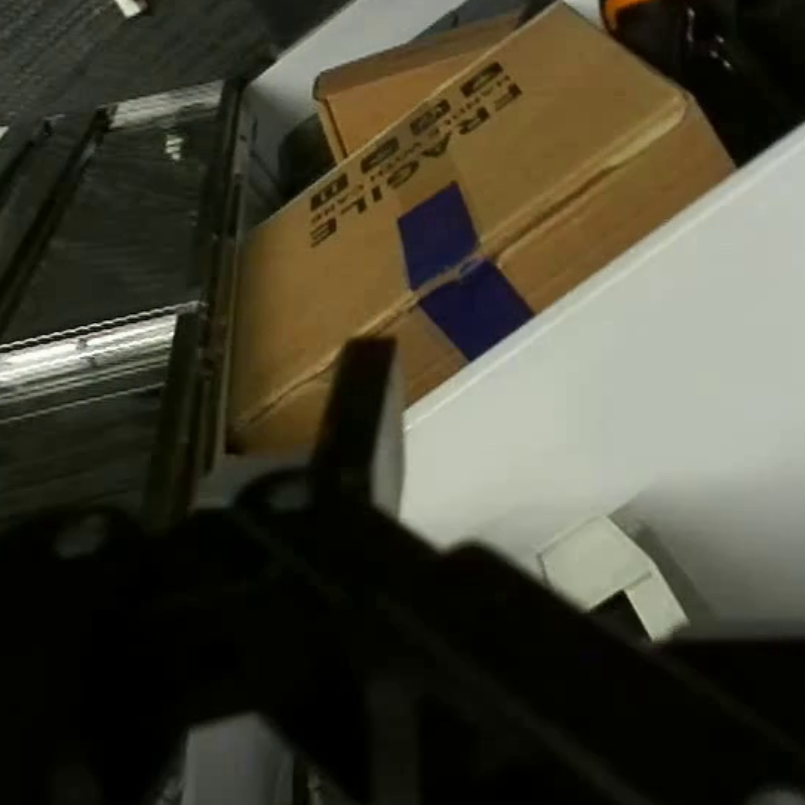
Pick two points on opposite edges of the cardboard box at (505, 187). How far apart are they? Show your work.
Physical size ~ 33.0 cm
Edge pixels: (232, 387), (660, 75)
Size in the image = sqrt((660 - 232)**2 + (387 - 75)**2) = 530 px
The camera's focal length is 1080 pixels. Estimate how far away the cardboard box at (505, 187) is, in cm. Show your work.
Distance from the camera = focal length * physical size / size in the image = 1080 * 33.0 / 530 = 67.2 cm
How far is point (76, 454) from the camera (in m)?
0.599
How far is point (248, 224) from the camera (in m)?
0.986
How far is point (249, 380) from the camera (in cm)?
68.5
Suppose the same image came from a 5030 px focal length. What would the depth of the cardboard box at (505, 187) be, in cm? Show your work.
Distance from the camera = focal length * physical size / size in the image = 5030 * 33.0 / 530 = 313.2 cm
